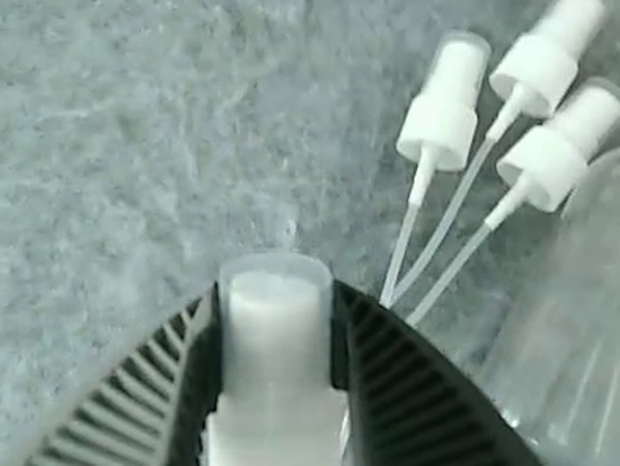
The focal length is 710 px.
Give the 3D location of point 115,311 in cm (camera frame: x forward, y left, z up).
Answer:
(23.6, 6.5, -2.6)

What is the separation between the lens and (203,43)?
0.24m

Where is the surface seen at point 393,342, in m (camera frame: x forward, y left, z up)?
(0.116, -0.014, -0.018)

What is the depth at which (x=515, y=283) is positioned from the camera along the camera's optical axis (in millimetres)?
220

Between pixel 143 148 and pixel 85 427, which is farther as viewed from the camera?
pixel 143 148

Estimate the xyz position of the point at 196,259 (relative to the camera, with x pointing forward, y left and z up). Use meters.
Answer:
(0.235, 0.038, -0.009)

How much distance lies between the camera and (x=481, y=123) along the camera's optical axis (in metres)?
0.23

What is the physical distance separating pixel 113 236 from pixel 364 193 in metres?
0.09

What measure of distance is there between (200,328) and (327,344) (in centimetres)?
2.4

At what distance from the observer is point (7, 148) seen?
0.818 feet

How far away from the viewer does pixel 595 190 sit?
218 millimetres

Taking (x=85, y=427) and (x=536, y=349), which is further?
(x=536, y=349)

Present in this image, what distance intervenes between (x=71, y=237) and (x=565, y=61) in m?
0.17

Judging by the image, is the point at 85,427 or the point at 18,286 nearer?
the point at 85,427

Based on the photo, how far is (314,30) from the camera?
24.1 cm

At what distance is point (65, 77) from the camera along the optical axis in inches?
9.85

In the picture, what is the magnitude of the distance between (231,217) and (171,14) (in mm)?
75

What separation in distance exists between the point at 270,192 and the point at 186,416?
0.456 feet

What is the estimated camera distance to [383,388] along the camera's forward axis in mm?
105

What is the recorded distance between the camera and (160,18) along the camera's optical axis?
0.815ft
